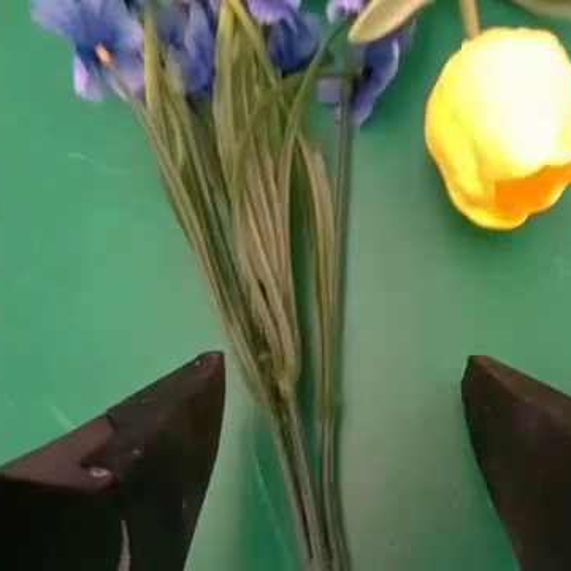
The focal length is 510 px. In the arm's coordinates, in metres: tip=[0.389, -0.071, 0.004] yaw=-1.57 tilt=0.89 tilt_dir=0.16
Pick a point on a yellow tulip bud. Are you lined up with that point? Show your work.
Yellow tulip bud: pixel (506, 122)
Spot straight below the gripper: (343, 399)
Offset right in the picture ≈ 0.042 m
Offset up in the picture ≈ 0.049 m
Picture right, in the arm's axes = (cos(yaw), sin(yaw)) = (cos(-1.57), sin(-1.57)) = (0.001, -1.000)
Picture up, in the arm's axes = (-sin(yaw), cos(yaw)) = (1.000, 0.001)
Move = offset right · picture right + offset up · picture up = 0.042 · (0.001, -1.000) + 0.049 · (1.000, 0.001) = (0.049, -0.042) m
Target = tip + move = (0.389, -0.071) + (0.049, -0.042) = (0.438, -0.113) m
Distance to move = √(0.049² + (-0.042)²) = 0.065 m
Lined up (within 0.02 m)? 0.065 ≥ 0.02, so no
